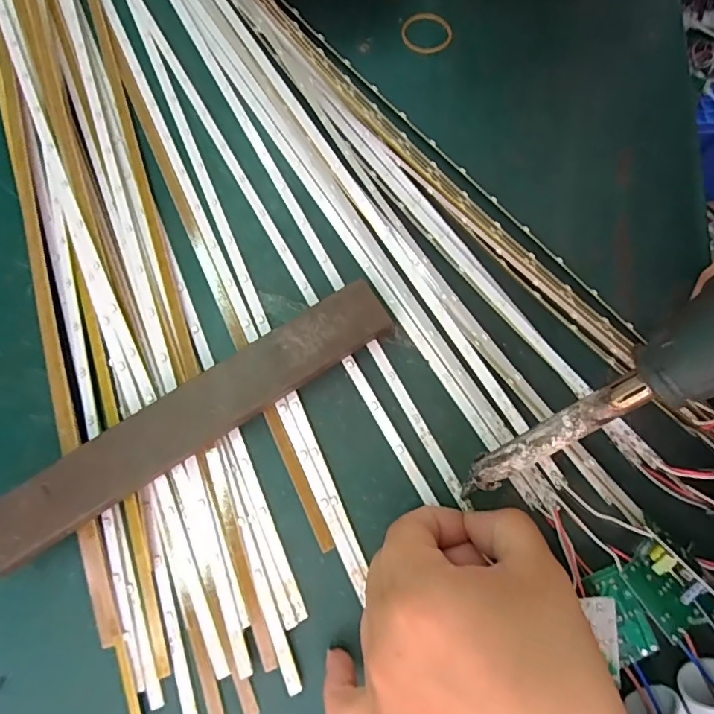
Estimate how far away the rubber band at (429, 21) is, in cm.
30.6
